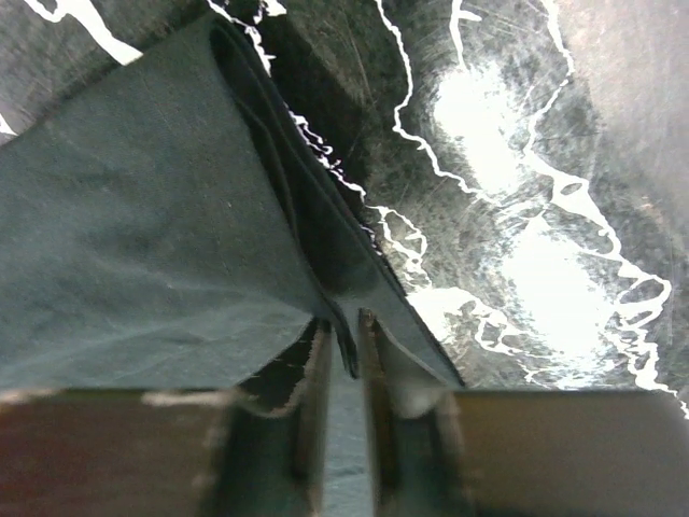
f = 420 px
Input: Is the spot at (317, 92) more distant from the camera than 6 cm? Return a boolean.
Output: true
